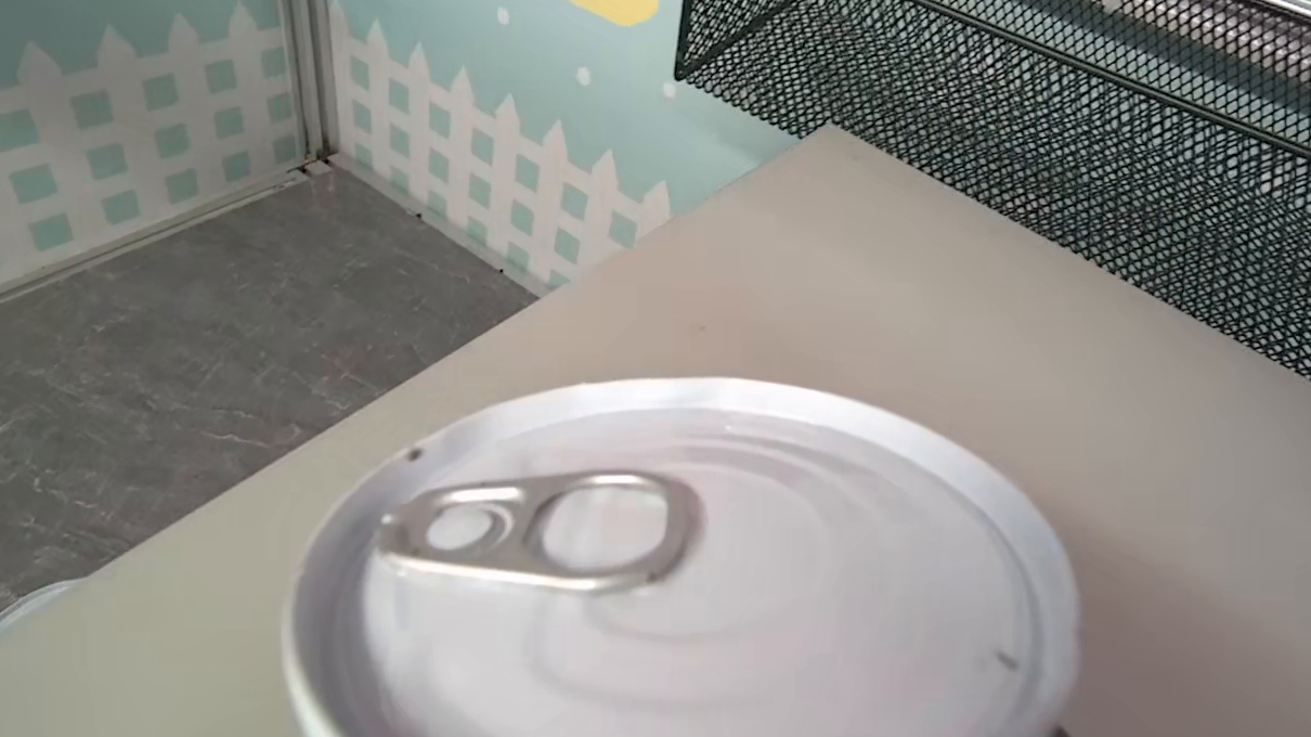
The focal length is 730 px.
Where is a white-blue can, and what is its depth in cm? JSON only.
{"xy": [687, 558], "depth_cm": 7.6}
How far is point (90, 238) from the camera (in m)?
0.713
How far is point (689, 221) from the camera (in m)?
0.249
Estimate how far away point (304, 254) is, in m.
0.710
